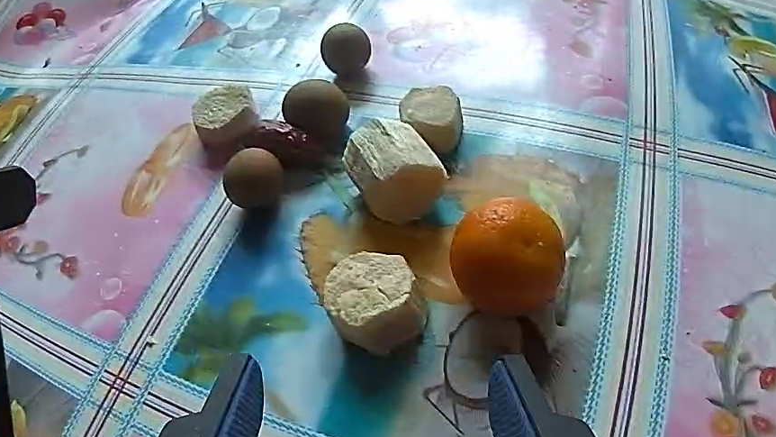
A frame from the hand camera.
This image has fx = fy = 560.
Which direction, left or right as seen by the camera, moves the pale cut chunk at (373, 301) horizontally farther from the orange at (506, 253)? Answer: left
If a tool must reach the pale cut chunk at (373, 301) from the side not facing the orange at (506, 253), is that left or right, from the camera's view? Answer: left
